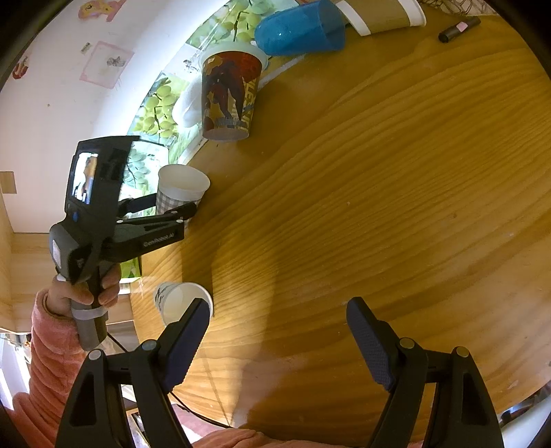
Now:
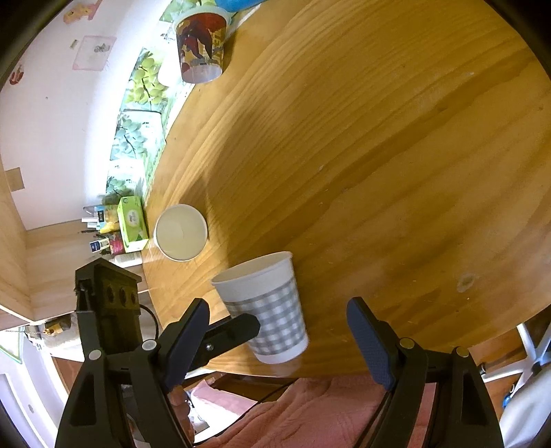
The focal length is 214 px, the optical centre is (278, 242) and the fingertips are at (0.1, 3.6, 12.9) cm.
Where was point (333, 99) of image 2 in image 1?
[375, 233]
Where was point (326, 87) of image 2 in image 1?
[369, 216]
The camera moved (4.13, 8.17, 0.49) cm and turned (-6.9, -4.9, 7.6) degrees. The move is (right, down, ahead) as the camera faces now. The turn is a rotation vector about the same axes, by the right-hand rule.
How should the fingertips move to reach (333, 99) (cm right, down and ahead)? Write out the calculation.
Match in image 1: (375, 233)
Lens distortion: too large to triangulate
Depth by eye ≈ 14.1 cm
Right of the camera ≈ 4.5 cm
Down from the camera ≈ -11.7 cm
Offset = (right, down, depth) - fingertips = (4.5, -11.7, 14.1) - (0.1, 3.6, 12.9) = (4.4, -15.3, 1.2) cm
Would closing now pinch that exact spot? no
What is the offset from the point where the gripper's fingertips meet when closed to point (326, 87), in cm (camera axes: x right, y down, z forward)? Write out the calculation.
Match in image 1: (369, 216)
Lens distortion: too large to triangulate
Depth by eye ≈ 14.2 cm
Right of the camera ≈ 4.0 cm
Down from the camera ≈ -13.1 cm
Offset = (right, down, depth) - fingertips = (4.0, -13.1, 14.2) - (0.1, 3.6, 12.9) = (3.9, -16.7, 1.3) cm
Would closing now pinch that exact spot? no
